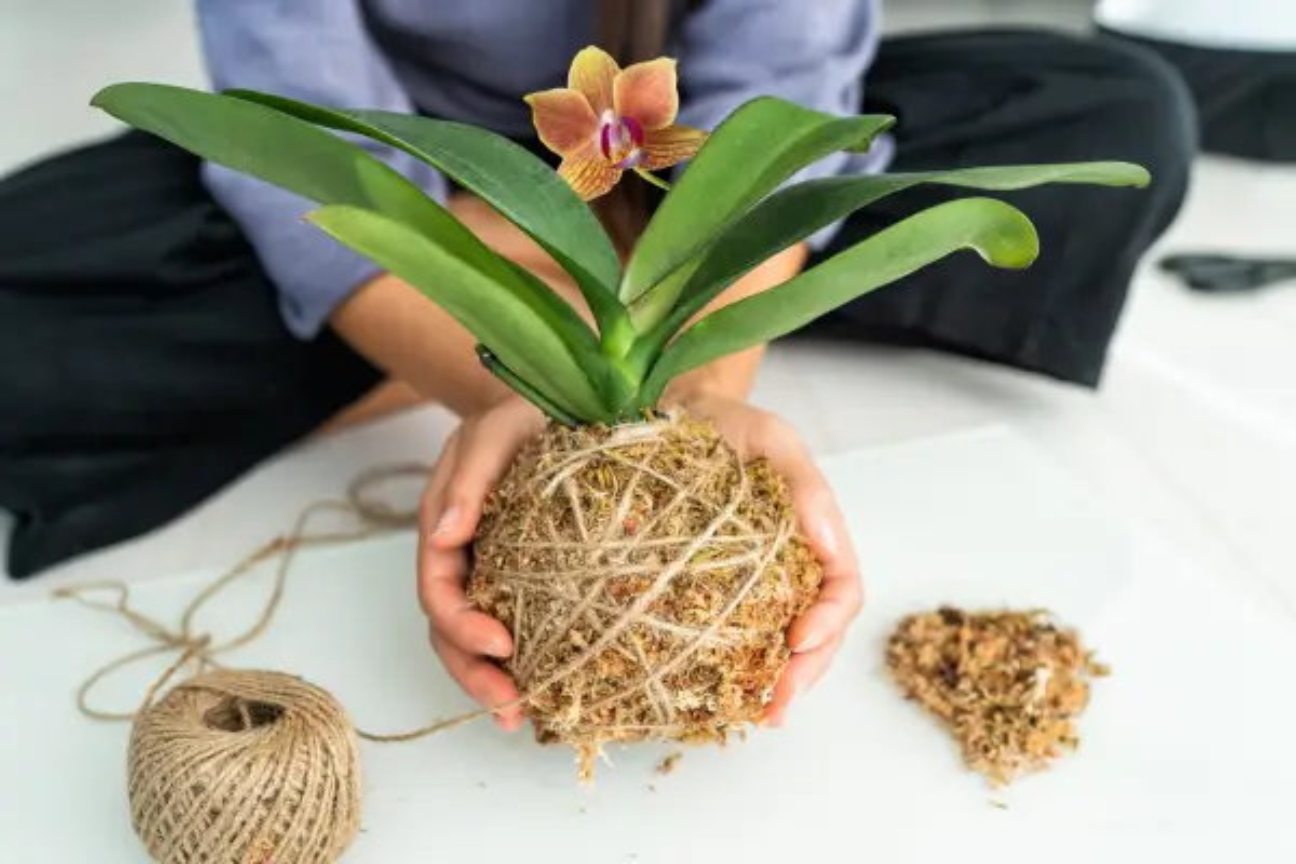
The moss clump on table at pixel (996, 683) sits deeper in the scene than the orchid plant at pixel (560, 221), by 160 mm.
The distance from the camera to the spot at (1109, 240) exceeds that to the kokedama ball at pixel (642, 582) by 417 mm.
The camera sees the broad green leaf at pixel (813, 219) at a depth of 779 mm.
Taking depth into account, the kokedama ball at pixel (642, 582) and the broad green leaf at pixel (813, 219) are 151 mm apart.
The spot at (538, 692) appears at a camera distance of 816 mm.
